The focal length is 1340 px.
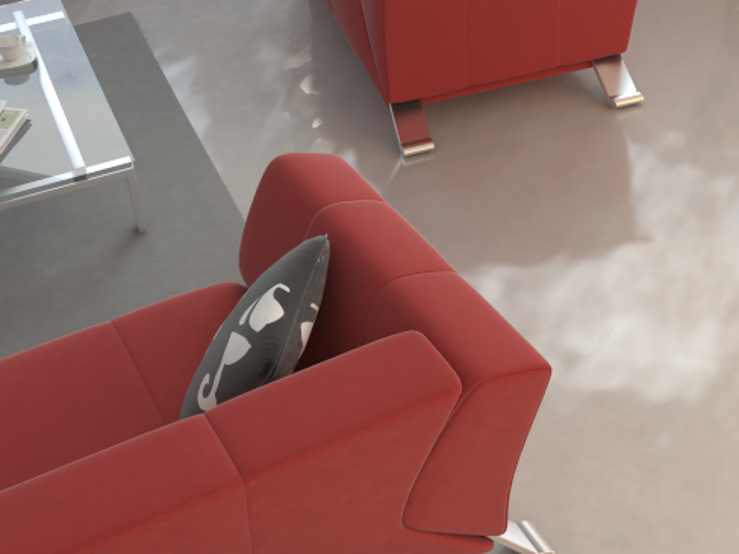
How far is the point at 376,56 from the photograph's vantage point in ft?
13.3

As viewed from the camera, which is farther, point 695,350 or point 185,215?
point 185,215

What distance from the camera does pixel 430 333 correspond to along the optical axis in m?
2.45

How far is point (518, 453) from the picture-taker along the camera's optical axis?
258 centimetres

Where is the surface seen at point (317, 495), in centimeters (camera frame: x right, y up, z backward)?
(-9, -37, -233)

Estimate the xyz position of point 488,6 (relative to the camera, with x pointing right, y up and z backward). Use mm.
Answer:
(359, 816, -4004)

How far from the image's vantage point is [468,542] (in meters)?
2.76

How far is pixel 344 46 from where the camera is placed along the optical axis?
4687 millimetres

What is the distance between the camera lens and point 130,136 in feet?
14.2

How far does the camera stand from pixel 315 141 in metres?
4.24

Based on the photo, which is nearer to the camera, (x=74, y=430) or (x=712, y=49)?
(x=74, y=430)

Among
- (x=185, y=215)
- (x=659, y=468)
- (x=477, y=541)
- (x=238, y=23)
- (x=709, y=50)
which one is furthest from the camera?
(x=238, y=23)

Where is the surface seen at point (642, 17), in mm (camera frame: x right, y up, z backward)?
(976, 926, -4706)

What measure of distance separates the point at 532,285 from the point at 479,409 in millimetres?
1290

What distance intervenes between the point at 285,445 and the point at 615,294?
1.57 meters

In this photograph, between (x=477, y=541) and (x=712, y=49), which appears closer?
(x=477, y=541)

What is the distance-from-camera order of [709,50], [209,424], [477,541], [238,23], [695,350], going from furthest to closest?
[238,23] > [709,50] > [695,350] > [477,541] > [209,424]

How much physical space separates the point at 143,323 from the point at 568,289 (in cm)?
119

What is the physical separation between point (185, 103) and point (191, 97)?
0.04m

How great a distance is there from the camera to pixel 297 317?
256 centimetres

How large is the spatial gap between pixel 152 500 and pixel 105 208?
1983 mm

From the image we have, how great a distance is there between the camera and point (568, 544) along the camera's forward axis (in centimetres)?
296

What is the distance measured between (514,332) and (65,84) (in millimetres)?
2075
